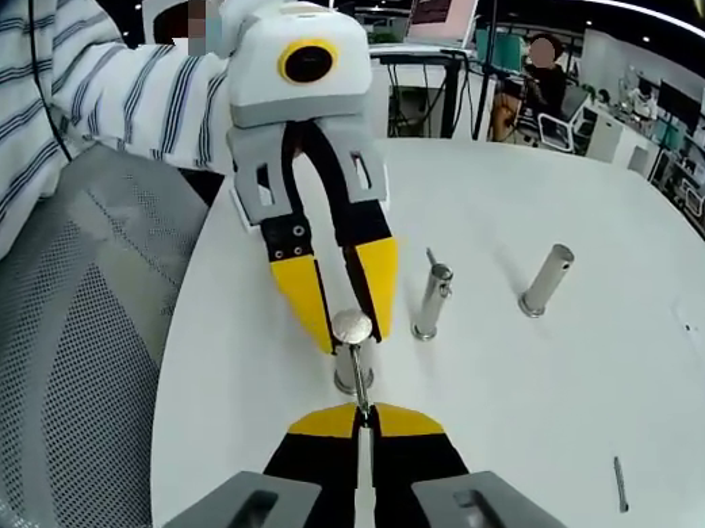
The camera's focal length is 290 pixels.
pixel column 546, row 431 distance from lens	137 mm
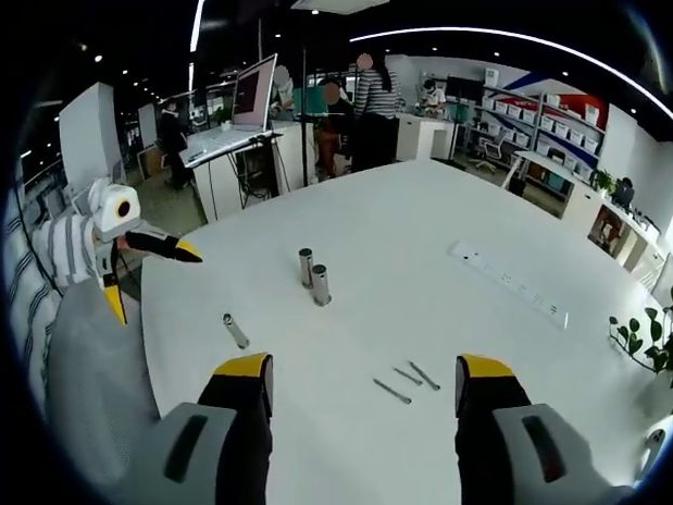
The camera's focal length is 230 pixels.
pixel column 238, row 263 distance from lens	413 mm
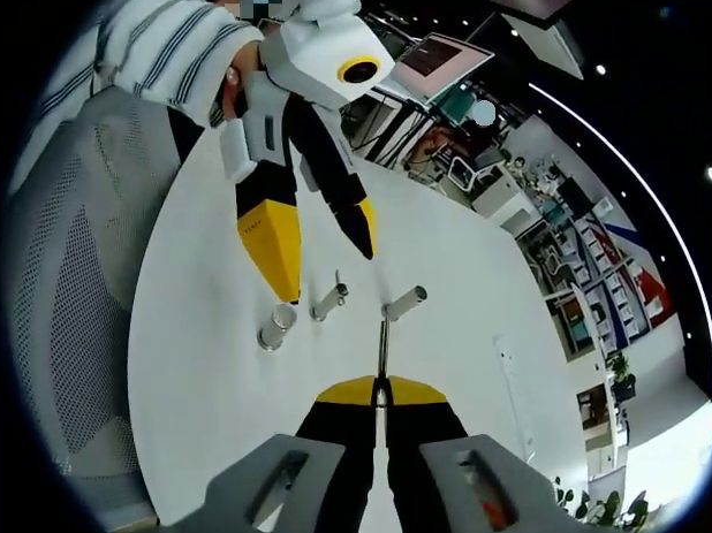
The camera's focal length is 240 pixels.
pixel column 220, row 405 distance from lens	164 mm
